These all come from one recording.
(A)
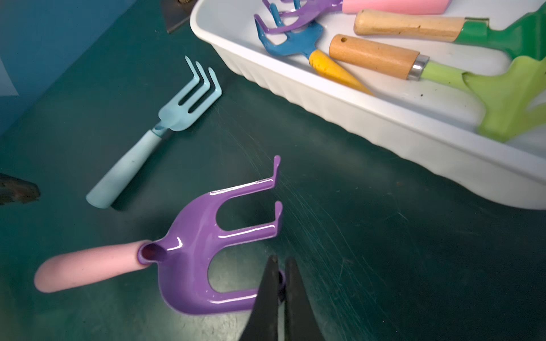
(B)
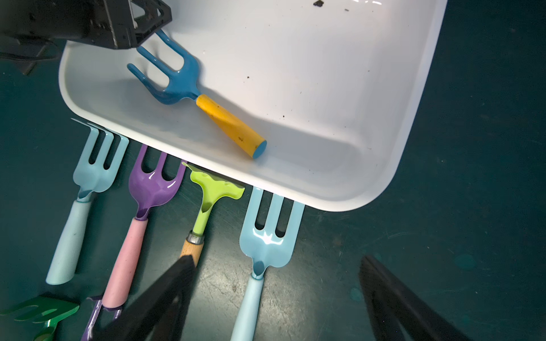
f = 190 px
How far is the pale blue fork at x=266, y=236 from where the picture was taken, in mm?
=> 230 mm
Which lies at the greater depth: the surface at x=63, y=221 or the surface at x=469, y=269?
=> The surface at x=63, y=221
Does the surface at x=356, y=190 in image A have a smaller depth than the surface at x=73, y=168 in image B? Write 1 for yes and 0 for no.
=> 1
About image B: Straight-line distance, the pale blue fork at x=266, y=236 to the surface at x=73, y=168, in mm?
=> 302 mm
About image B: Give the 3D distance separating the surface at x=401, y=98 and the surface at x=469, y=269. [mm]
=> 188 mm
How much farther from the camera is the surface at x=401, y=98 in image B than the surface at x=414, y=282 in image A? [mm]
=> 40 mm
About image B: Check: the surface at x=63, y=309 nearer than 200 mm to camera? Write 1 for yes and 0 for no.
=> 0
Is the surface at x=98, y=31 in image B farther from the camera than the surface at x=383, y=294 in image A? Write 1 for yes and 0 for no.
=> 1
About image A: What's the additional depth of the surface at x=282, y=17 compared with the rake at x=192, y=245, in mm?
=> 119 mm
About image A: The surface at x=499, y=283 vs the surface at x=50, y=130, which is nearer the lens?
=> The surface at x=499, y=283
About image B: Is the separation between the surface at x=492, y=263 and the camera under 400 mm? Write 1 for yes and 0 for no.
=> 1
